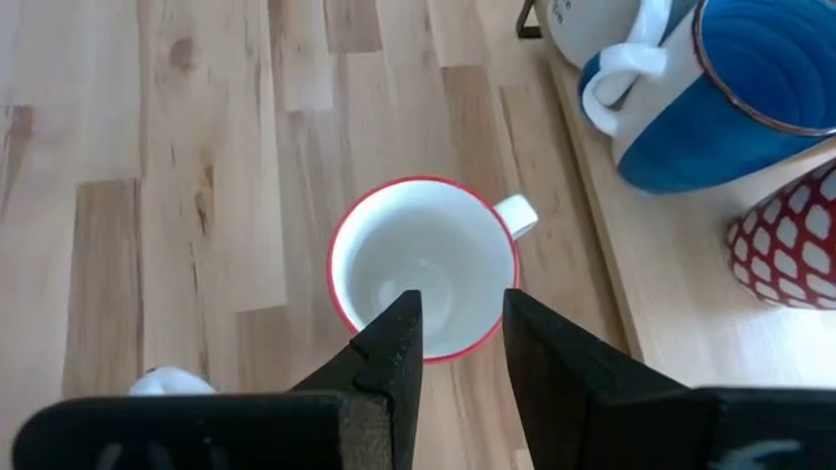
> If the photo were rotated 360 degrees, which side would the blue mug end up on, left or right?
right
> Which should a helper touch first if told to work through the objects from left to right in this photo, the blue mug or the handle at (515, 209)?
the handle
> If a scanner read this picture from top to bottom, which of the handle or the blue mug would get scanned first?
the blue mug
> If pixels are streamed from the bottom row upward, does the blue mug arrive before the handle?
no
